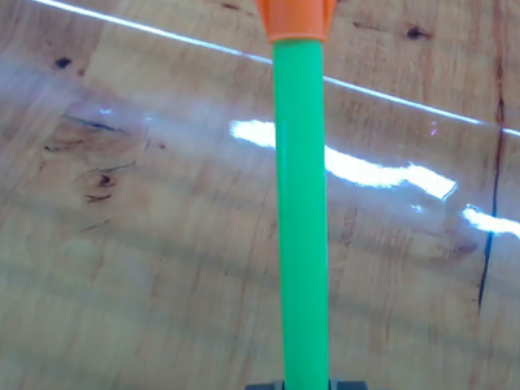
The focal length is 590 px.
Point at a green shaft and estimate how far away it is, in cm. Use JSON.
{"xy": [299, 56], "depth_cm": 13.8}
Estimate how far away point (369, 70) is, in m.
0.393
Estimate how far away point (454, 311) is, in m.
0.336
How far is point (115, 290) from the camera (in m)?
0.323
